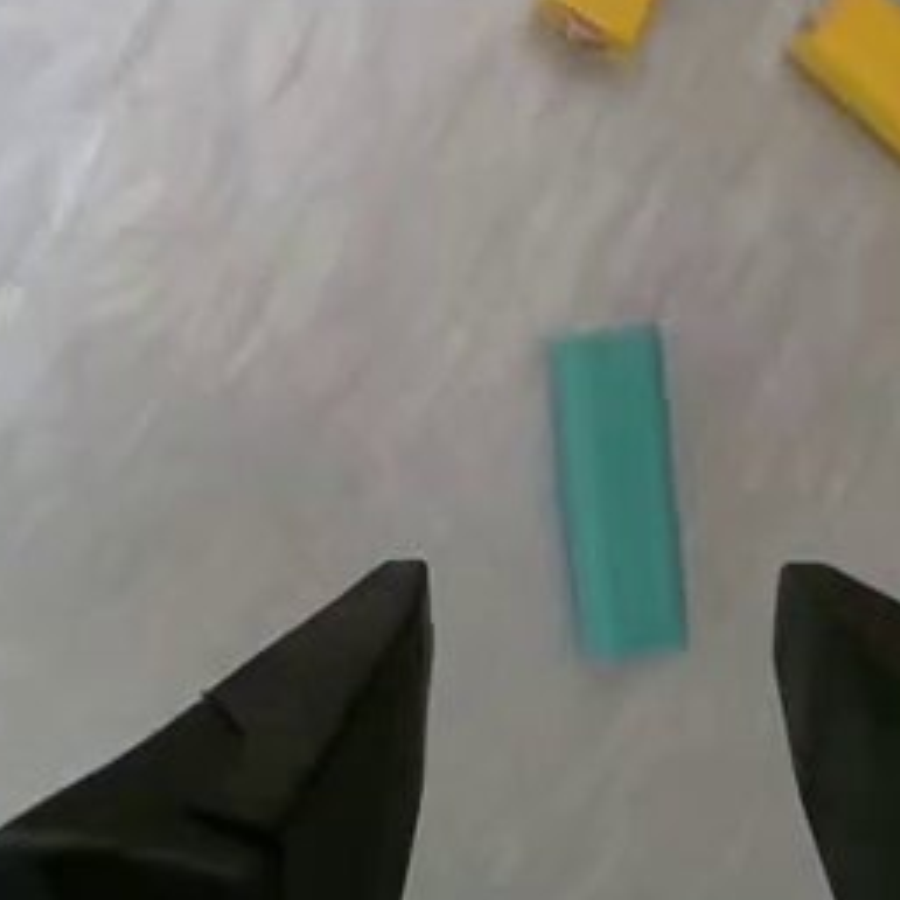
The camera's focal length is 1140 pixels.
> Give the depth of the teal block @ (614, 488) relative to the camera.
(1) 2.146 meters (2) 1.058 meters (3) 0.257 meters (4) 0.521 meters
3
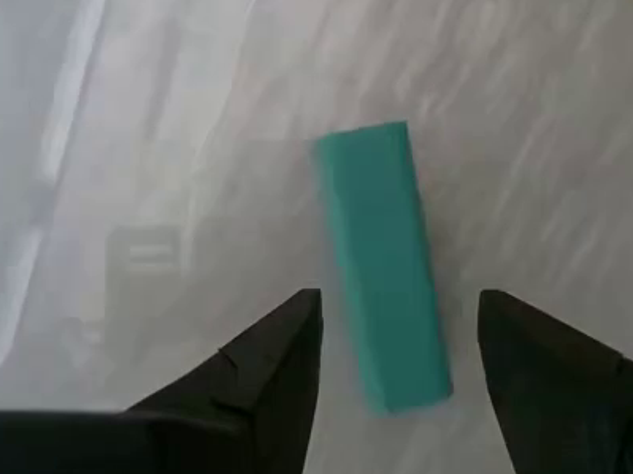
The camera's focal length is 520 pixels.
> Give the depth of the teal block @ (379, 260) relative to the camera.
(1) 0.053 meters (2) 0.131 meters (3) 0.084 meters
2
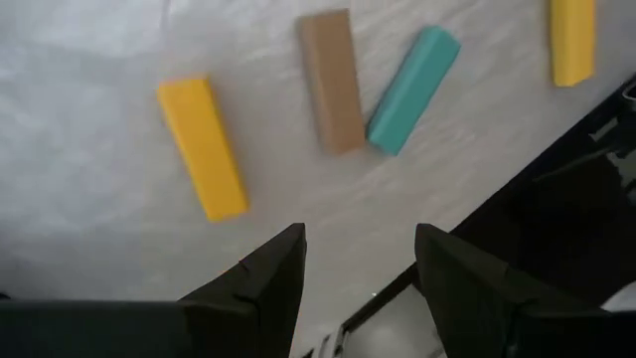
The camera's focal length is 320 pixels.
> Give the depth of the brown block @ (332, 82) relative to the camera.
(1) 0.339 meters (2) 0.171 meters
2
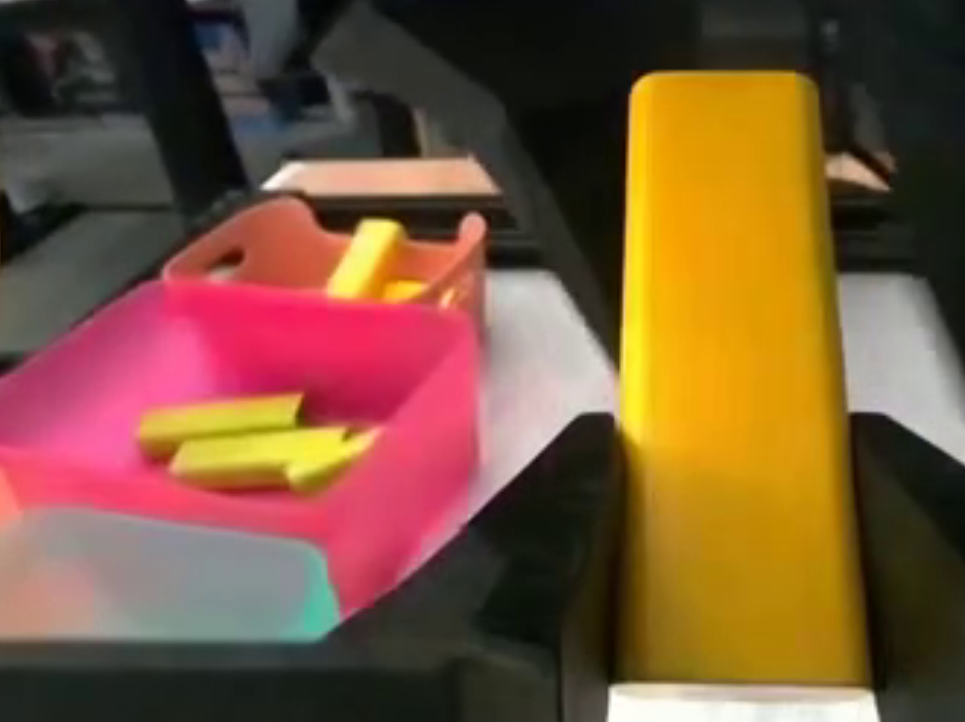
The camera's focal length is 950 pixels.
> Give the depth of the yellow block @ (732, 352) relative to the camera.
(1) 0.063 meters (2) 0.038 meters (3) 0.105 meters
3
